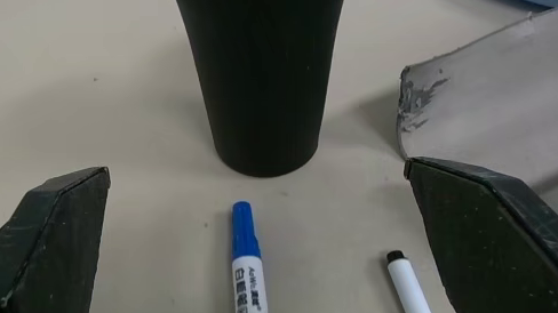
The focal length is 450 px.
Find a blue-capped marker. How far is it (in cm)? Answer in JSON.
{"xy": [249, 290], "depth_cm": 17.1}
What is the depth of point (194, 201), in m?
0.216
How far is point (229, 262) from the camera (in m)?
0.193
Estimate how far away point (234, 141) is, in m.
0.212
